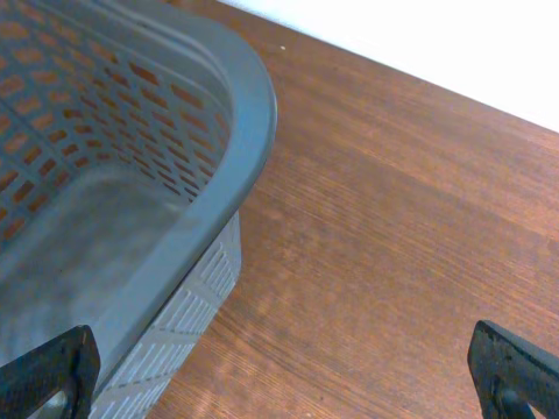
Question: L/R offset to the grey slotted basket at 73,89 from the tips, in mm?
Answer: For the grey slotted basket at 73,89: 198 millimetres left.

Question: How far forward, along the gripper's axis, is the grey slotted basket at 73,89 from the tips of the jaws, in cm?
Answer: Around 29.0 centimetres forward.

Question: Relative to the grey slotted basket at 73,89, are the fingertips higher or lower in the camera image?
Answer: In the camera image, the fingertips appear lower than the grey slotted basket at 73,89.

